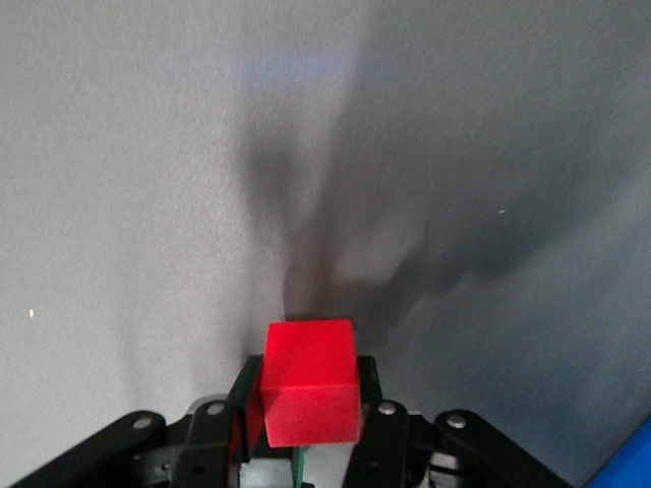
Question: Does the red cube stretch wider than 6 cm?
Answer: no

